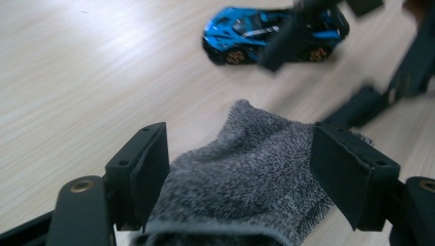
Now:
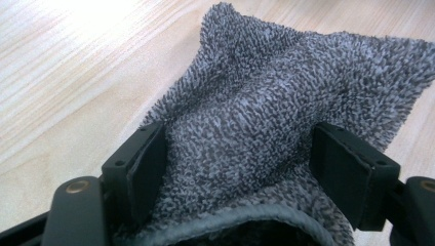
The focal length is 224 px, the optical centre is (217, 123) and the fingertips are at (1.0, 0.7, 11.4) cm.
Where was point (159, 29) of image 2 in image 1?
[197, 104]
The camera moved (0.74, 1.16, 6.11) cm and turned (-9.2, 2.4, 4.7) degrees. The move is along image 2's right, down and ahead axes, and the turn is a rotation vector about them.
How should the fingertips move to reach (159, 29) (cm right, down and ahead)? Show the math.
In image 1: (197, 104)
Lens distortion: small
With the camera's turn undone = (197, 104) rotated by (9.2, -2.4, -4.7) degrees = (184, 69)
Disparity in y = 69 − 29 = 40 px
Pixels from centre = 69 − 123 = -54 px
Depth = (focal length × move down − pixels from centre × move ahead) ÷ disparity = (224 × 1.16 − (-54) × 6.11) ÷ 40 = (259.84 − (-329.94)) ÷ 40 = 589.78 ÷ 40 = 14.7 cm
Right of the camera = (x − centre x) × depth ÷ focal length = (159 − 217) × 14.7 ÷ 224 = -3.8 cm
Down from the camera = (y − centre y) × depth ÷ focal length = (29 − 123) × 14.7 ÷ 224 = -6.2 cm
Offset = (right, down, depth) − fingertips = (-3.8, -6.2, 14.7) − (1.0, 0.7, 11.4) = (-4.8, -6.9, 3.3) cm
Between the fingers? no
